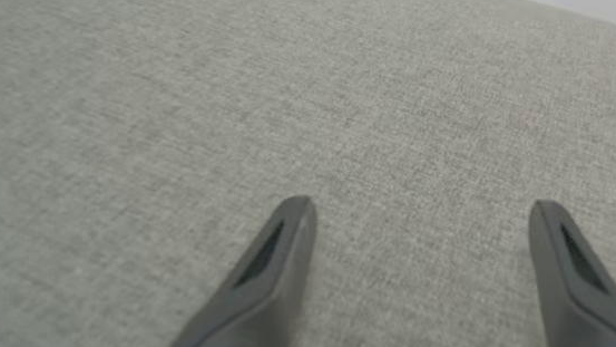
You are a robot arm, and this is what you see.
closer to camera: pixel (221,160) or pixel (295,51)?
pixel (221,160)
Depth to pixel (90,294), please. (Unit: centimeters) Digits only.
10.4
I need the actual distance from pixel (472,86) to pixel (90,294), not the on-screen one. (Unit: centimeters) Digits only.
11.0
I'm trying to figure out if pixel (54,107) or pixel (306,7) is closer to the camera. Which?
pixel (54,107)
